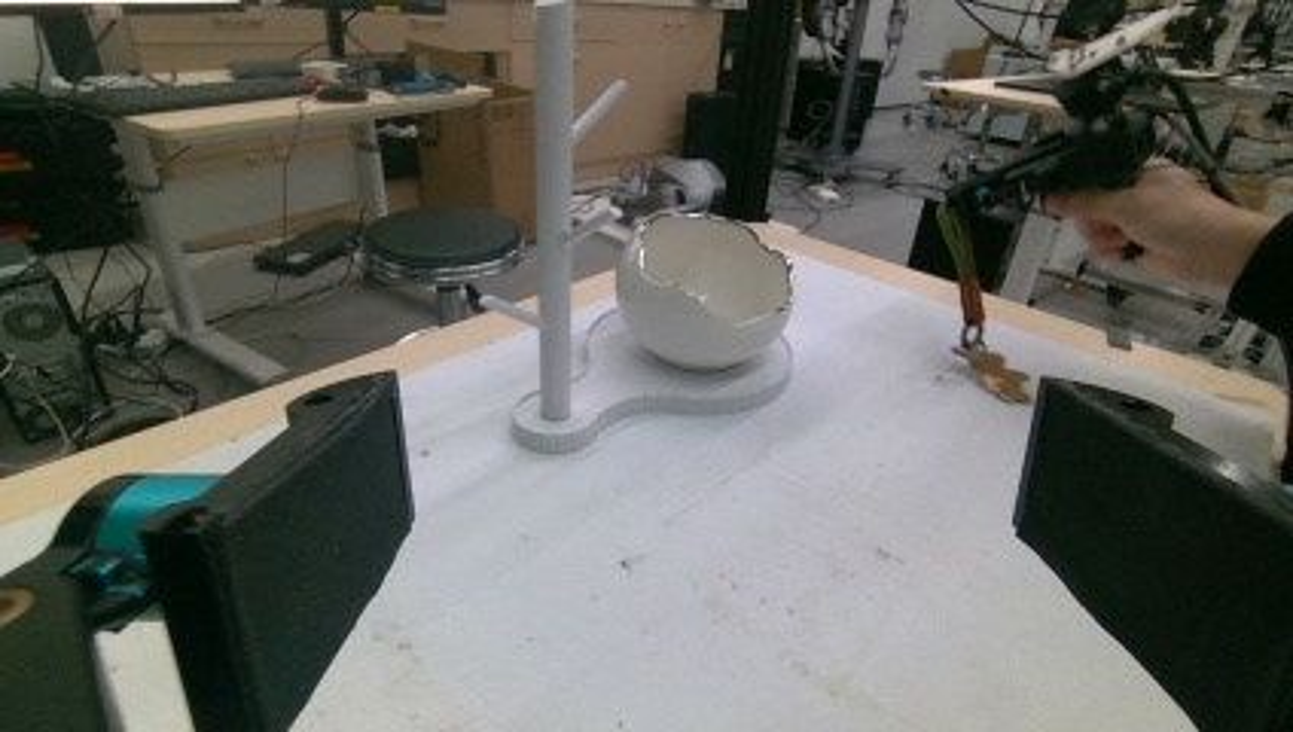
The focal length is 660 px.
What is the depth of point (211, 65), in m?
2.026
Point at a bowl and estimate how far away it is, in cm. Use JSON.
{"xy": [705, 309], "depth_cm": 45.5}
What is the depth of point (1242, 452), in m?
0.493
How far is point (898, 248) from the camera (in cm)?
283.8
